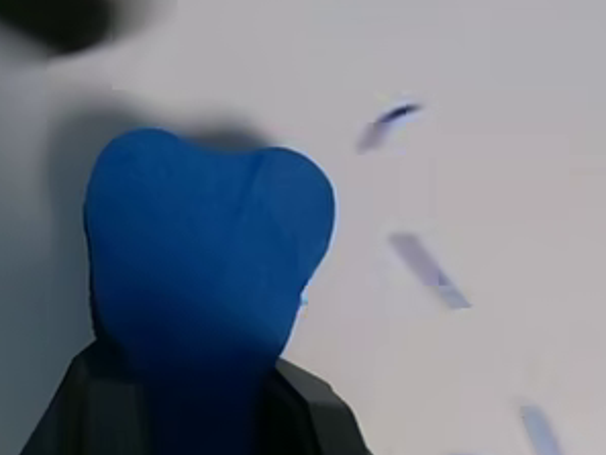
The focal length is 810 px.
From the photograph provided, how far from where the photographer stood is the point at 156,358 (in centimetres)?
12.2

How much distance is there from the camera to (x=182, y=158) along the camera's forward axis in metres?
0.12

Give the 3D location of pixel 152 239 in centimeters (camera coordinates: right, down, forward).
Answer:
(-2.3, 0.2, 12.2)

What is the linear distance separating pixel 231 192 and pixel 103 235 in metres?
0.02

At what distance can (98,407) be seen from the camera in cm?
9.7

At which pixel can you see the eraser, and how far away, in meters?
(209, 268), 0.124 meters

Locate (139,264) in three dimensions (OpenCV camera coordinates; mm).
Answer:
(-25, 6, 121)

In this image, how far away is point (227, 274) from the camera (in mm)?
125

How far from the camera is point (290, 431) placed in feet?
0.36

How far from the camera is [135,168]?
0.398 feet

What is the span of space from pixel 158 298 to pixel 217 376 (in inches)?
0.61

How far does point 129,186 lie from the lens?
121mm

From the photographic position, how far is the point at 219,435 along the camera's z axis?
12.5 centimetres
